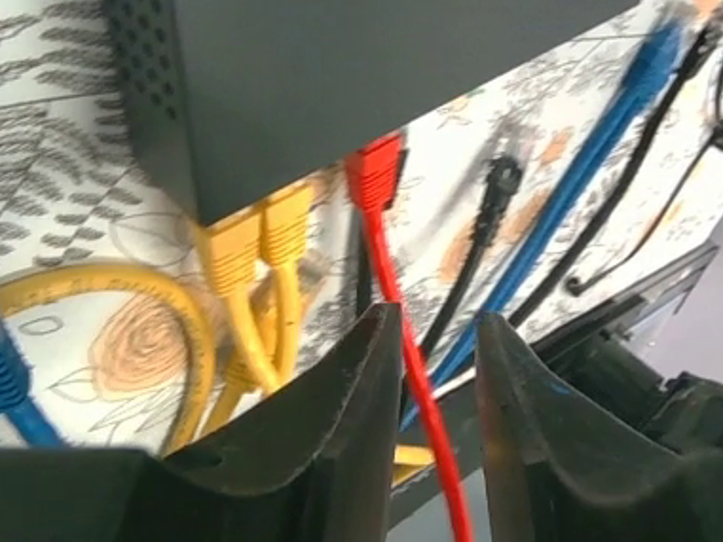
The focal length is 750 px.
Prompt: Point (450,353): how much farther than the red plug located at (376,171)?
1) 25.5 centimeters
2) 15.7 centimeters
3) 9.7 centimeters
Response: 2)

Prompt: Point (526,74): how much farther than point (29,211)?
1) 21.7 centimeters
2) 10.3 centimeters
Response: 2)

Prompt: Point (112,357): how much farther than point (19,12)?
1) 11.6 centimeters
2) 6.7 centimeters
3) 20.2 centimeters
Response: 2)

Prompt: Point (634,137): how much farther than point (116,412)?
1) 27.1 centimeters
2) 16.5 centimeters
3) 6.1 centimeters
4) 10.0 centimeters
Response: 2)

Prompt: Estimate the distance that separates point (526,74) and the red plug located at (376,171).
1) 9.0 centimeters
2) 5.6 centimeters
3) 3.5 centimeters
Response: 1)

